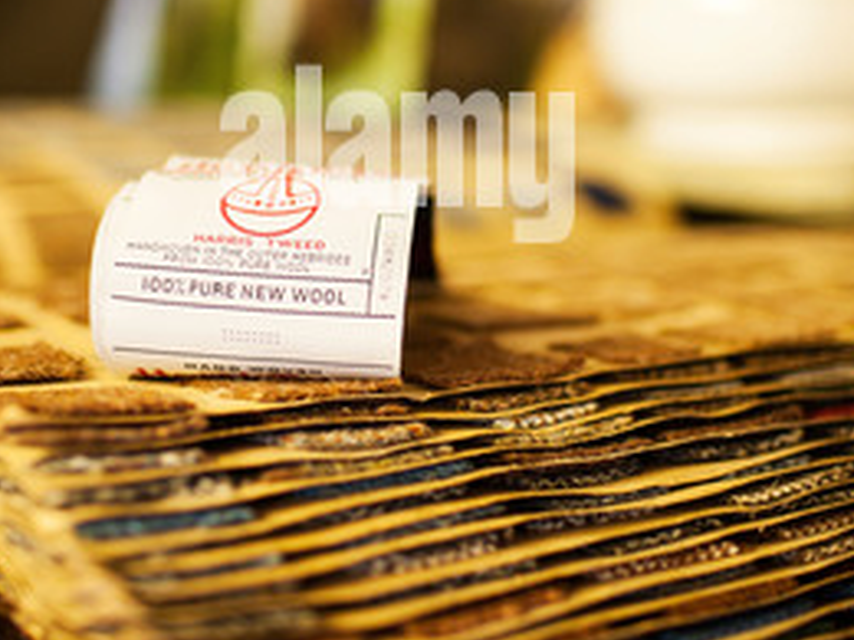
Looking through the camera, the printed label tag near <254, 270> is about 44 cm away.
